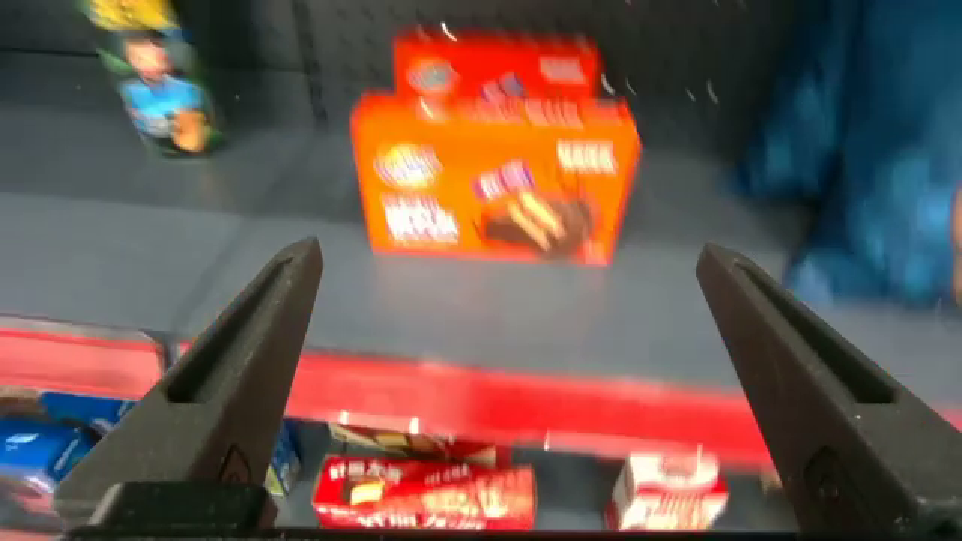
Let me know whether the orange box at <496, 181> exceeds 0.26 m in width. Write 1 for yes and 0 for no. 0
Need the orange box at <496, 181>'s length. Use metres. Number only. 0.178
